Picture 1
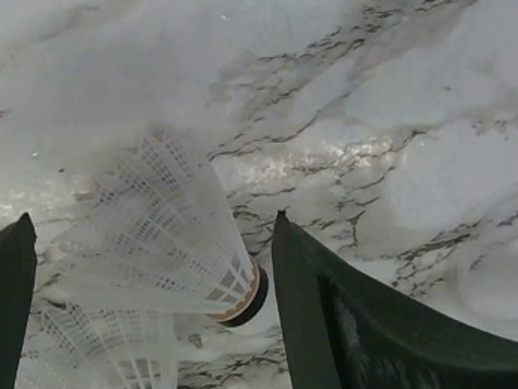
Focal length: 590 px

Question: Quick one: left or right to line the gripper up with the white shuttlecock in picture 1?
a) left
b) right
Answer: a

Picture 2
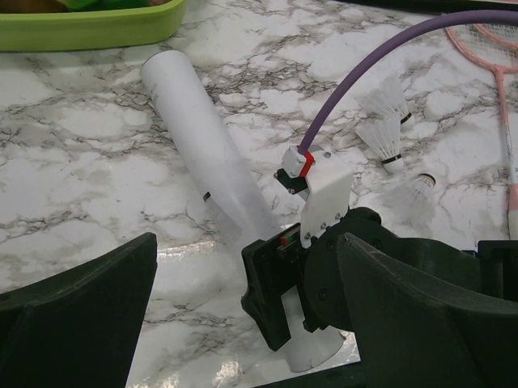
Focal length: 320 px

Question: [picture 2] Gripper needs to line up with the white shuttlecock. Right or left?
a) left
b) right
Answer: b

